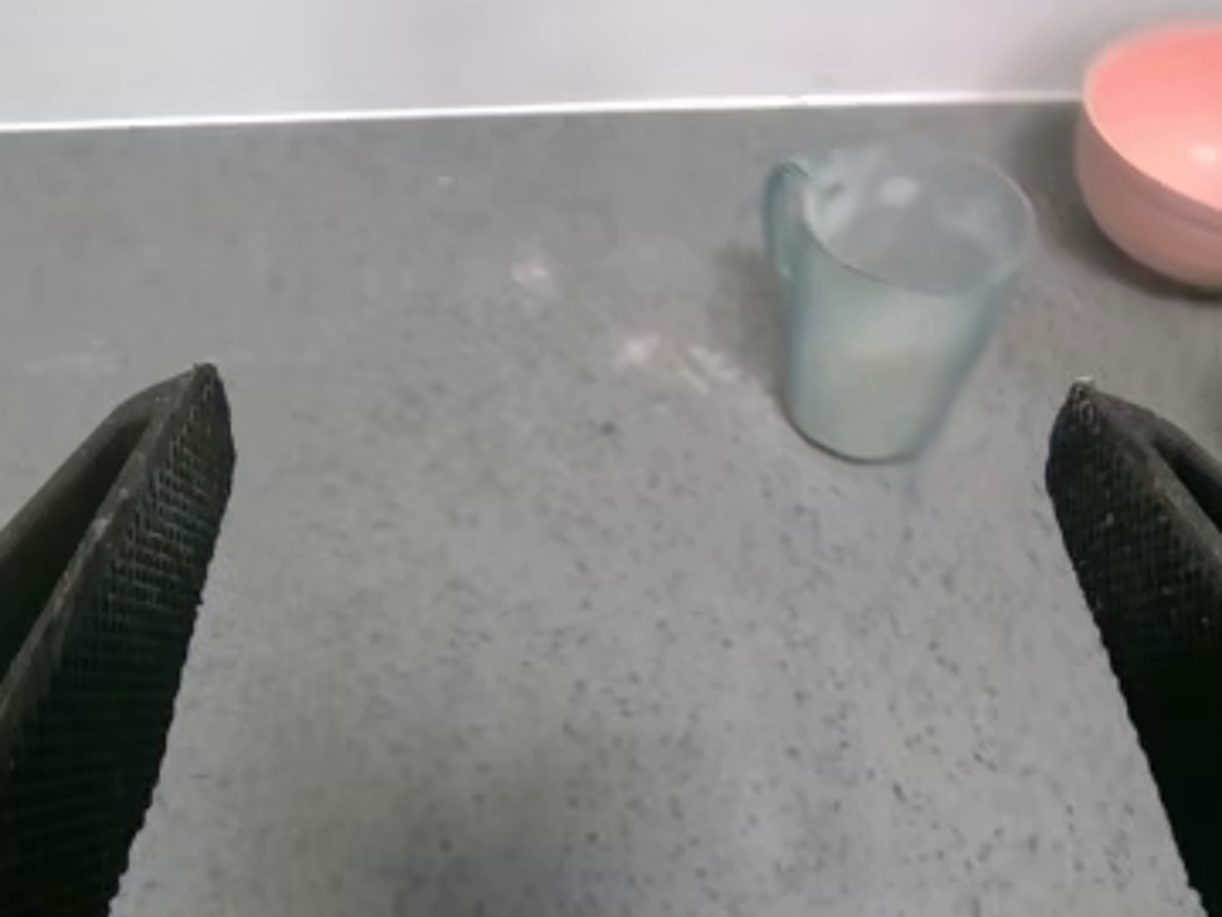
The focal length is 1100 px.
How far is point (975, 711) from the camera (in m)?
0.39
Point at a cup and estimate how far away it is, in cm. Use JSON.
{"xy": [887, 300], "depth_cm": 38.8}
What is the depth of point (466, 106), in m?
0.63
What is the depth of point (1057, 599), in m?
0.42
